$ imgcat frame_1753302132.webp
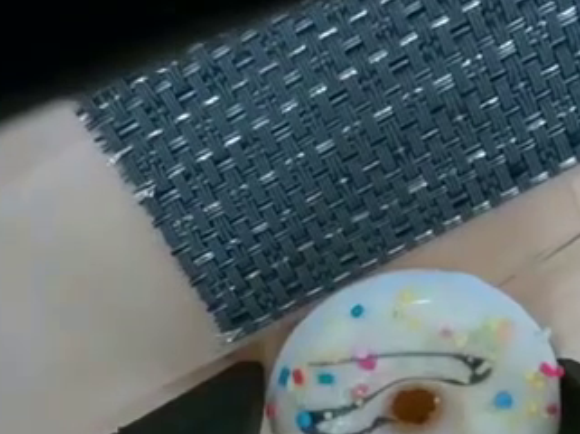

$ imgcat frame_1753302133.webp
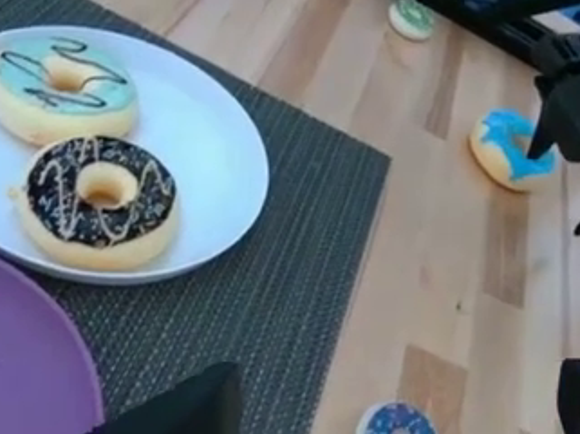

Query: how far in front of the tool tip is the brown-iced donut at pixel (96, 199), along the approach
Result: about 22 centimetres
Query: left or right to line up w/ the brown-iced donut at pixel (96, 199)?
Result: left
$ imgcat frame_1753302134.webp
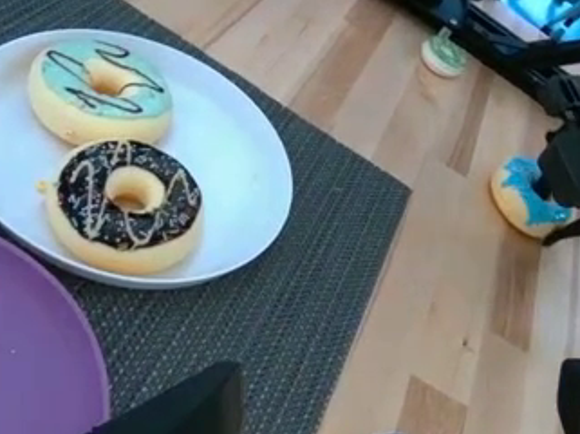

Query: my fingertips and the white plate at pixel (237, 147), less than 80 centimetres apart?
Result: yep
